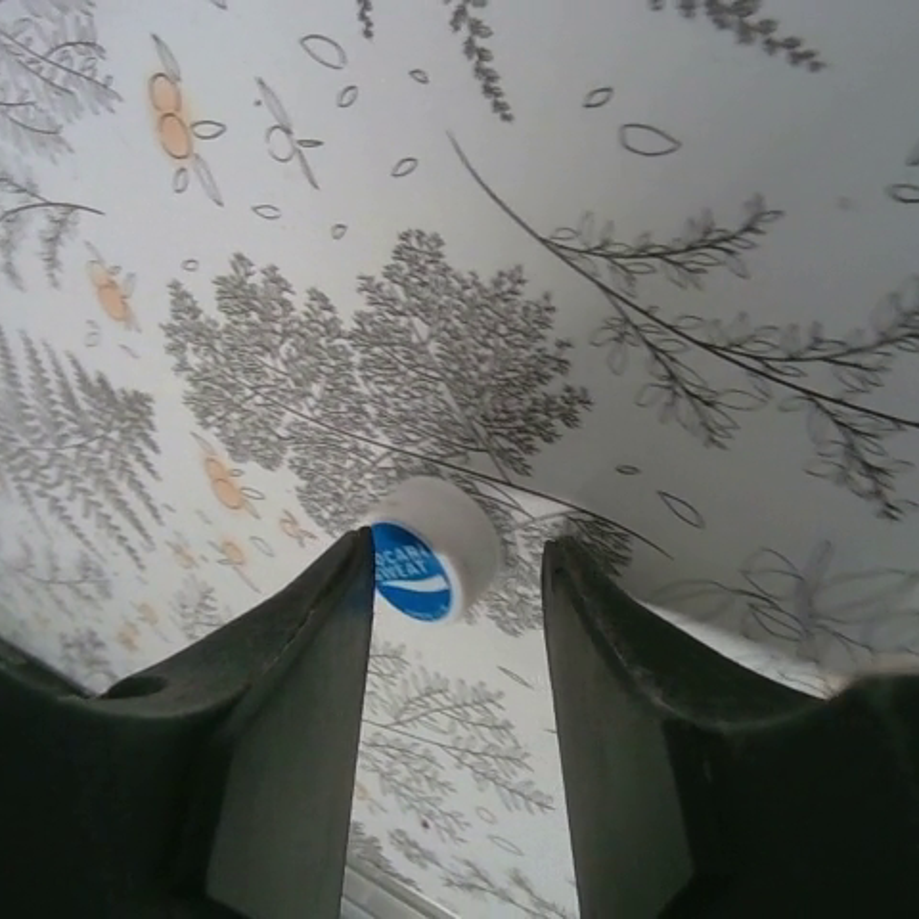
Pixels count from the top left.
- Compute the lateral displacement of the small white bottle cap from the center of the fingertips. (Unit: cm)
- left: 0.5 cm
